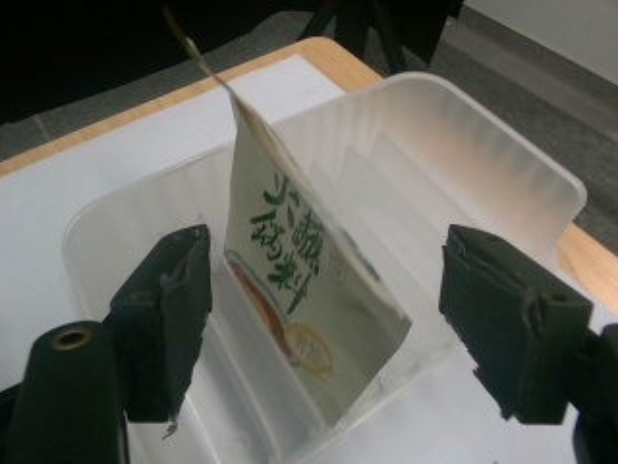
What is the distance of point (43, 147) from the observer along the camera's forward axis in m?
0.361

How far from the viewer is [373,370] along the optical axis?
0.153m

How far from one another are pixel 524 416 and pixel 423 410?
17.9 centimetres

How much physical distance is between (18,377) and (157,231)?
123 mm

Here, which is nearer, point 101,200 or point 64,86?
point 101,200

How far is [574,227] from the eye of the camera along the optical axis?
337mm

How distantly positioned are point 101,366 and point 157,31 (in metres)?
1.316

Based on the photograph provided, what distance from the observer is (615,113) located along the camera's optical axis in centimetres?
137.8

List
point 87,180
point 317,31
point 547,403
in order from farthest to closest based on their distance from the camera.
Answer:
point 317,31, point 87,180, point 547,403

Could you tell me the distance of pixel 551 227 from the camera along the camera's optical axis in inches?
9.16

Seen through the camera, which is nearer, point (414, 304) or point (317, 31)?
point (414, 304)

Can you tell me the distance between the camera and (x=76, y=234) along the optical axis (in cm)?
18.8

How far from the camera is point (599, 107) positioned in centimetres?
139.6

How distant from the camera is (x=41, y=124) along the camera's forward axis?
1.182 metres

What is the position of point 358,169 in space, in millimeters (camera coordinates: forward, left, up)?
(268, -31, 40)

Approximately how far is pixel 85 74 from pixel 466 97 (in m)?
1.180

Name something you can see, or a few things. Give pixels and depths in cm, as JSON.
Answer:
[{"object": "leaning sachet", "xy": [308, 281], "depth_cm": 17.1}]

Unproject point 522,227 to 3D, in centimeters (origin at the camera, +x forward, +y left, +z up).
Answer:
(24.7, -12.3, 0.3)
